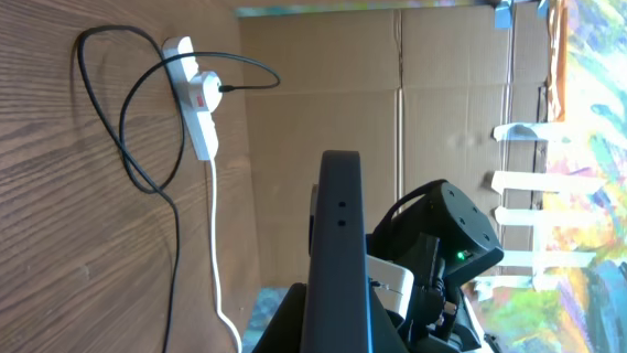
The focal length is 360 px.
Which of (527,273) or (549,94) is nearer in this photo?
(549,94)

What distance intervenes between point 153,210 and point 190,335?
0.754 feet

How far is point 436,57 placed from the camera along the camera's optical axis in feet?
3.283

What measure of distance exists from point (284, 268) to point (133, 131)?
803 millimetres

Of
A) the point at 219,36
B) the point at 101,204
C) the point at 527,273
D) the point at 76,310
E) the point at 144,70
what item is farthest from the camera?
the point at 527,273

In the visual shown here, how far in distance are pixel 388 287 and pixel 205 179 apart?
55.4cm

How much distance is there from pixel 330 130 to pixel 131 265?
2.396 feet

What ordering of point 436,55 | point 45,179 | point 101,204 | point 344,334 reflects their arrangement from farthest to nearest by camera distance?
point 436,55 > point 101,204 > point 45,179 > point 344,334

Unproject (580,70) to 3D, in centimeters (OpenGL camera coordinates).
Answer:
(75.6, 30.2, -99.8)

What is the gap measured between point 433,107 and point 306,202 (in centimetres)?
46.4

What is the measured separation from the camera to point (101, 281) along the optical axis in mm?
353

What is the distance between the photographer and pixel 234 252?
839 mm

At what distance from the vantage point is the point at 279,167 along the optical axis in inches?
42.30

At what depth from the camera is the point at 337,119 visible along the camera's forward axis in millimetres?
1044

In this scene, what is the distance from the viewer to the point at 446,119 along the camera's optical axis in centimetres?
103.0

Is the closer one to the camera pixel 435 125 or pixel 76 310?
pixel 76 310

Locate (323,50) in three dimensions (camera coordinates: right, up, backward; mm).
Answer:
(28, 358, -1013)

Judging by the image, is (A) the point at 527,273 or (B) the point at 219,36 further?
(A) the point at 527,273

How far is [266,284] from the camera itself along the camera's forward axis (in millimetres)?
1151

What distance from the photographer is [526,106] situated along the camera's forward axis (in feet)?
3.319

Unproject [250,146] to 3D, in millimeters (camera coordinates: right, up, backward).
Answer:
(-186, 90, -1063)

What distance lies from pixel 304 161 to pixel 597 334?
1113 millimetres

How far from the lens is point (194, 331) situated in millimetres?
581
